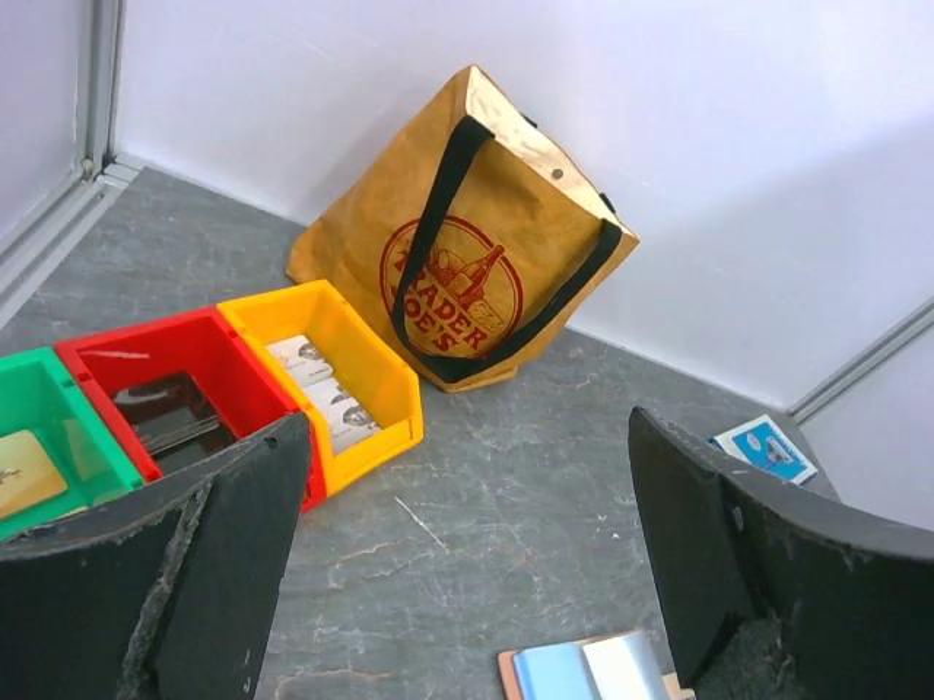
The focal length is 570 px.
gripper has to go left to reach the green bin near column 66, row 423? Return a boolean.
True
Compared with the jaws, is the flat pale tan rectangle on the left or the right? Use a full sentence.
Relative to my fingers, the flat pale tan rectangle is on my left.
